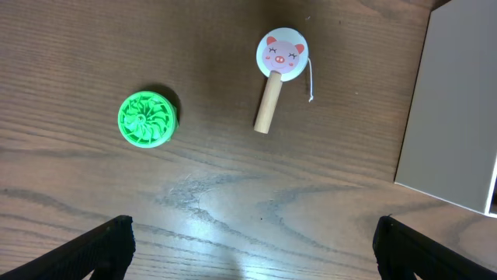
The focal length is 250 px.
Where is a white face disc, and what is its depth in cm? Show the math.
Position in the image: (282, 54)
Edge pixels: (282, 28), (282, 80)
Span in the image = 80 − 28 = 52 px
Real span ≈ 4.9 cm
Distance = focal length × real span ÷ span in the image = 250 × 4.9 ÷ 52 = 23.6 cm
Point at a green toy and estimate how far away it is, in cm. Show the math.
Position in the image: (147, 120)
Edge pixels: (121, 104), (171, 135)
Span in the image = √((171 − 121)² + (135 − 104)²) = 59 px
Real span ≈ 5.2 cm
Distance = focal length × real span ÷ span in the image = 250 × 5.2 ÷ 59 = 22.0 cm
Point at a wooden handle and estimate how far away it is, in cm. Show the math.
Position in the image: (273, 85)
Edge pixels: (260, 132), (277, 72)
Span in the image = √((277 − 260)² + (132 − 72)²) = 62 px
Real span ≈ 5.9 cm
Distance = focal length × real span ÷ span in the image = 250 × 5.9 ÷ 62 = 23.8 cm
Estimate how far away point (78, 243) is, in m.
0.070
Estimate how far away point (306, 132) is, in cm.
26.3
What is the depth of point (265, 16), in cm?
25.4
